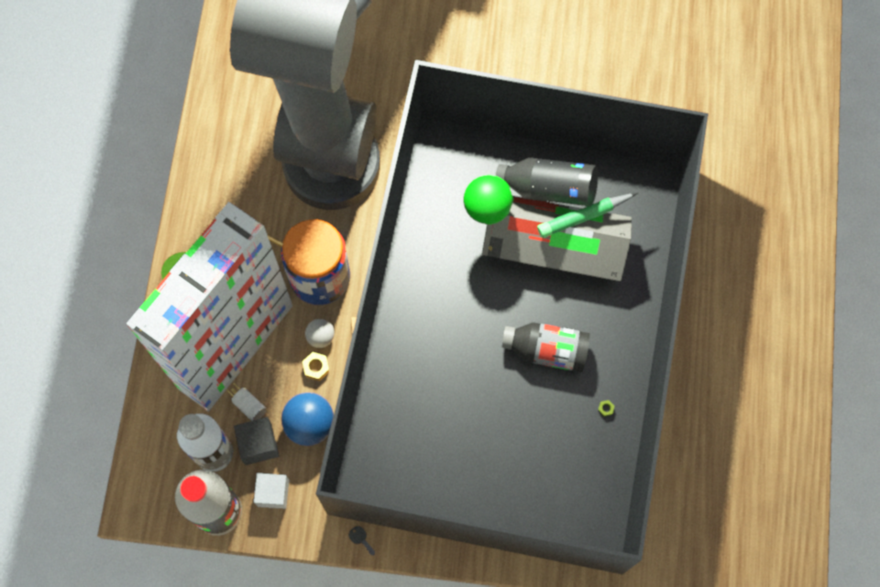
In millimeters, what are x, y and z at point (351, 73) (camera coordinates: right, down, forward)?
(-133, -329, 1926)

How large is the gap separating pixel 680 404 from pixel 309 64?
0.72 meters

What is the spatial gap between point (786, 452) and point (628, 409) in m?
0.22

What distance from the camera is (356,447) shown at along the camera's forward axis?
1.75 meters

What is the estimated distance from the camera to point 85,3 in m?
2.83

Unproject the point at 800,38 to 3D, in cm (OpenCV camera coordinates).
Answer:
(54.6, -38.6, 194.4)

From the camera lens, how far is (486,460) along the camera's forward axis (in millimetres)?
1741

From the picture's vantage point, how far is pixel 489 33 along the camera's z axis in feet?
6.39

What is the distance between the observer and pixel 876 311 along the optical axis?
2606 mm

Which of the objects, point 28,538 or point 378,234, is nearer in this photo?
point 378,234

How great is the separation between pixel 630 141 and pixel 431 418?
486 millimetres

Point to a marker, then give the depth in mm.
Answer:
[581,215], 1739 mm

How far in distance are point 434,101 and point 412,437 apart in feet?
1.57

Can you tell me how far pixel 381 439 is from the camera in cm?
175.0

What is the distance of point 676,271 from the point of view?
66.81 inches

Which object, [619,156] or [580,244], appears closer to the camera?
[580,244]

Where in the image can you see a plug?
[247,404]

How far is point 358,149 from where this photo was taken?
67.63 inches

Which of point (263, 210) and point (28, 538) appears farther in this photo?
point (28, 538)
